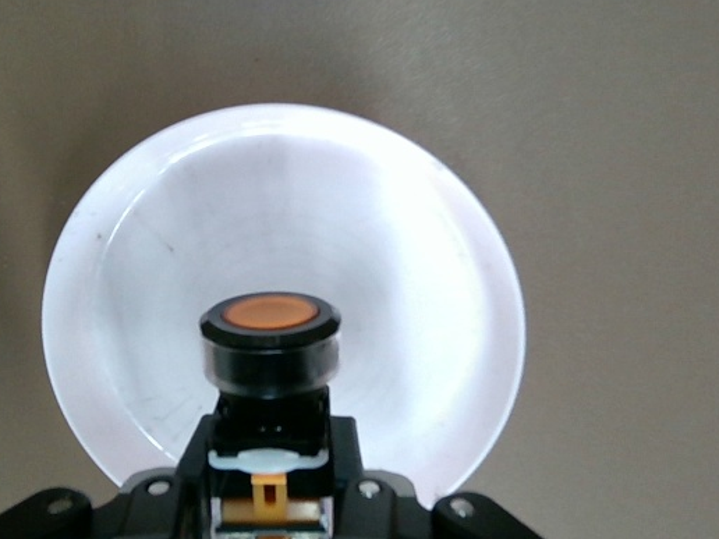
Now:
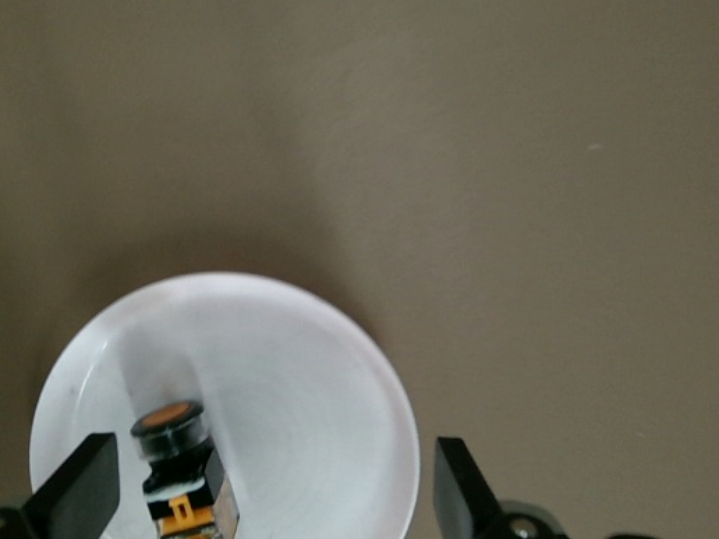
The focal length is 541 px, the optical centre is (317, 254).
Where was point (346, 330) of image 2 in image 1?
[456, 212]
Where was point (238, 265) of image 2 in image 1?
[329, 107]
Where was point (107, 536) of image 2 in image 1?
[127, 409]
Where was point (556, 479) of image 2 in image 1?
[652, 423]
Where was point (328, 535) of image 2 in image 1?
[381, 444]
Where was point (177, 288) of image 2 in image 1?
[250, 124]
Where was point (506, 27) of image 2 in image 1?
out of view
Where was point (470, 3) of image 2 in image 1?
out of view
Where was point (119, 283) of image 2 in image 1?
[170, 108]
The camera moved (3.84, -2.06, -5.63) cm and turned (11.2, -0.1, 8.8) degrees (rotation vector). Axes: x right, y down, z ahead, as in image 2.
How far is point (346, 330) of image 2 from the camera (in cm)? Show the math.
Same point in image 1: (456, 212)
Lens distortion: small
Corrected for the turn = (456, 212) rotated by (-11.2, 0.1, -8.8) degrees = (457, 297)
Shift in x = 457 - 346 = 111 px
Pixels from centre = 457 - 317 = 140 px
Depth = (focal length * move right - pixels from centre * move ahead) / shift = (541 * 3.84 - 140 * (-5.63)) / 111 = (2077.44 - (-788.2)) / 111 = 2865.64 / 111 = 25.8 cm
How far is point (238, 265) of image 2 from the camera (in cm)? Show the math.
Same point in image 1: (329, 107)
Lens distortion: small
Corrected for the turn = (329, 107) rotated by (-11.2, 0.1, -8.8) degrees = (316, 216)
Shift in x = 316 - 238 = 78 px
Pixels from centre = 316 - 317 = -1 px
Depth = (focal length * move right - pixels from centre * move ahead) / shift = (541 * 3.84 - (-1) * (-5.63)) / 78 = (2077.44 - 5.63) / 78 = 2071.81 / 78 = 26.6 cm
